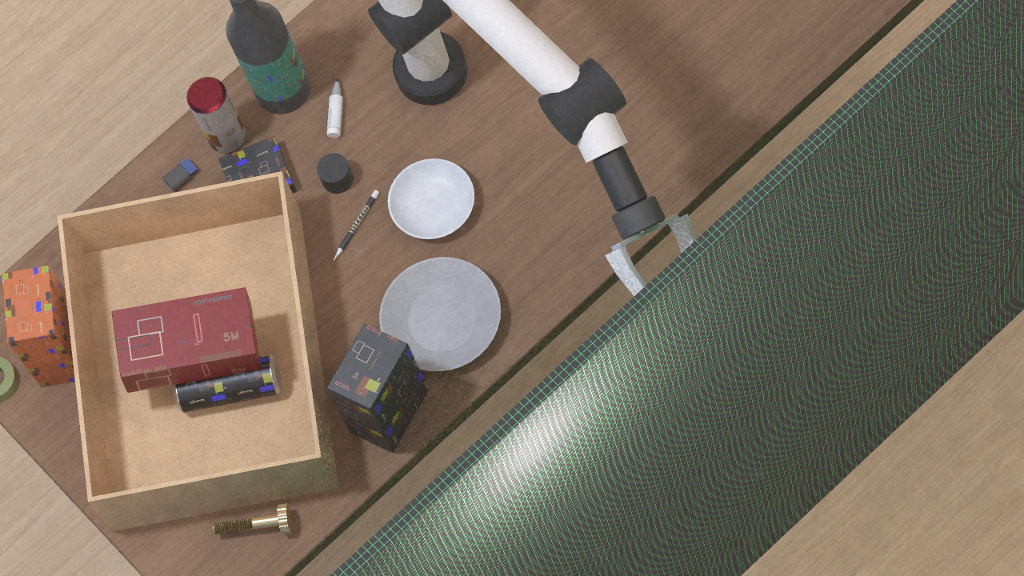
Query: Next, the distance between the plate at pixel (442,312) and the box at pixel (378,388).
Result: 0.24m.
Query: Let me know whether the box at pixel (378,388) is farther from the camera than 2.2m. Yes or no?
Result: Yes.
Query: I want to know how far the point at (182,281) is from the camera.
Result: 4.53m.
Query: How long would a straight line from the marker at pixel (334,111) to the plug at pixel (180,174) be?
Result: 0.22m.
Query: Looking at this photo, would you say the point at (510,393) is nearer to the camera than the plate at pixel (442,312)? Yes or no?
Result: No.
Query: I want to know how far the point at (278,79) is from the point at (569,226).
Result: 0.43m.
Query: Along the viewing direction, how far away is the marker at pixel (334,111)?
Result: 4.58m.
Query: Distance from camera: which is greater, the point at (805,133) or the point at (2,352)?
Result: The point at (805,133).
